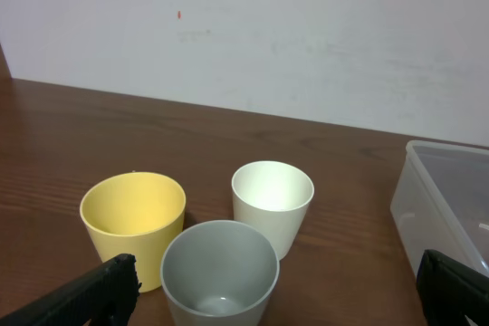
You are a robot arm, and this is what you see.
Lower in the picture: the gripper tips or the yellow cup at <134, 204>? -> the gripper tips
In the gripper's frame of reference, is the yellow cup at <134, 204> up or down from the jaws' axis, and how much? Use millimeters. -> down by 79 millimeters
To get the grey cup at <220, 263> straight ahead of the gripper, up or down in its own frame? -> down
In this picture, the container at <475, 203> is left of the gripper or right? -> right
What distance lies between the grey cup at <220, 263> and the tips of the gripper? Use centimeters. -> about 15.8 centimeters
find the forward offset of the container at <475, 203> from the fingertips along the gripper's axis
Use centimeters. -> about 25.2 centimeters
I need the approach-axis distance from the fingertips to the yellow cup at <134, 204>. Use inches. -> about 6.1 inches
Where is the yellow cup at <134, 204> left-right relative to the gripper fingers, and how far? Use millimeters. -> left by 126 millimeters
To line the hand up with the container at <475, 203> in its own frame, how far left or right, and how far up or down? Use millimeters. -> right by 267 millimeters and down by 143 millimeters
